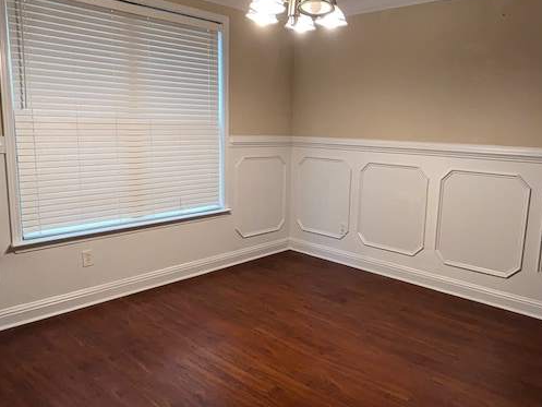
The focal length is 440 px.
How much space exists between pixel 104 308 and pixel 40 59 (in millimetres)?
1724

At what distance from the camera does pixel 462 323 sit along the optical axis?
9.91 ft

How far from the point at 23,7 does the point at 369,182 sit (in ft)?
9.44

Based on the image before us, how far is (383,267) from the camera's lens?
396 cm

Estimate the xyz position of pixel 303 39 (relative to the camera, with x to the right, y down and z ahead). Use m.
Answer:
(0.32, -1.60, 4.28)

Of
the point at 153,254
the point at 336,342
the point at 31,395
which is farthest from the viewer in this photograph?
the point at 153,254

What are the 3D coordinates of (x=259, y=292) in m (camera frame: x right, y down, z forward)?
(-0.09, 0.71, 3.53)

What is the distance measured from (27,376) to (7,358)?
278mm

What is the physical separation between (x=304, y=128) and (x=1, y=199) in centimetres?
267

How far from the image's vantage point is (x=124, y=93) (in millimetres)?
3270

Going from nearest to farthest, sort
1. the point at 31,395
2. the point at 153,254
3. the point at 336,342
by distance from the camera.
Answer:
the point at 31,395
the point at 336,342
the point at 153,254

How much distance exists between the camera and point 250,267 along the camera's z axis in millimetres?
4127

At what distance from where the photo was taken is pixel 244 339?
110 inches

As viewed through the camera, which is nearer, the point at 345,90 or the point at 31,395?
the point at 31,395

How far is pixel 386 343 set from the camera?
2756 millimetres

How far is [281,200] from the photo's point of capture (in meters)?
4.56

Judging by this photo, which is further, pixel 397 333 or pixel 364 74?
pixel 364 74

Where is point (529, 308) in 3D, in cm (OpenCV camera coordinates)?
(189, 76, 313)

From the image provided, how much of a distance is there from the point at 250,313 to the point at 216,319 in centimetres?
24

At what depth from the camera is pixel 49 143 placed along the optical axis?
2.95m

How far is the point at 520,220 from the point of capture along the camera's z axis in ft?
10.2

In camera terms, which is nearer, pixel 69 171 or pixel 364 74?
pixel 69 171

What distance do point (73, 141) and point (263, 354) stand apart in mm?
1897
